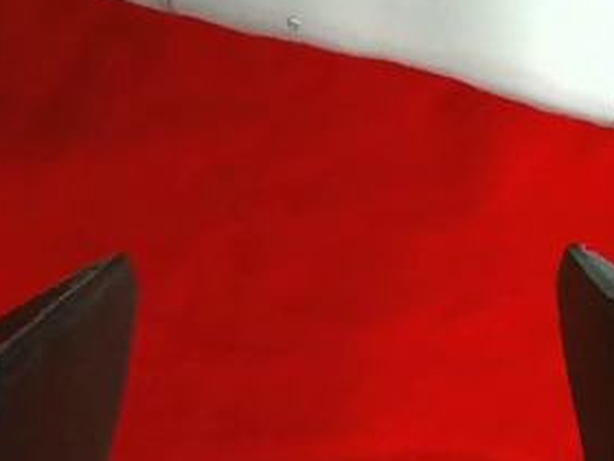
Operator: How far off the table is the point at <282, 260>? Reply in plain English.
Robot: Its height is 0.000 m.
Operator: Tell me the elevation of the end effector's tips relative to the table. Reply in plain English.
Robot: The tips are 0.067 m up.
